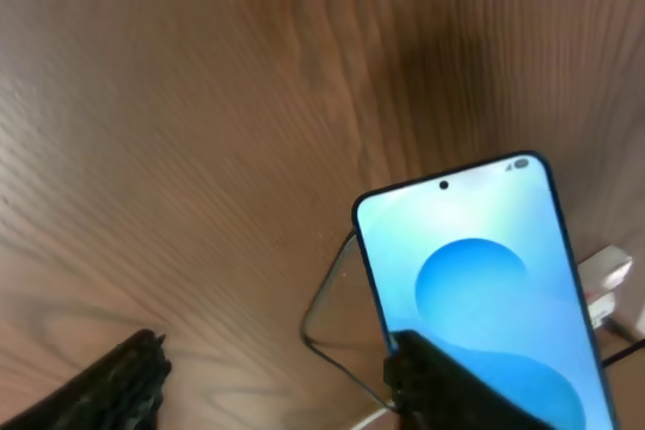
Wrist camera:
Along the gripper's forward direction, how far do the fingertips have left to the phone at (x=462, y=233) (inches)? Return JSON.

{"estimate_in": 2.3}

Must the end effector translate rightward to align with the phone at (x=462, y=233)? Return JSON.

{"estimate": true}

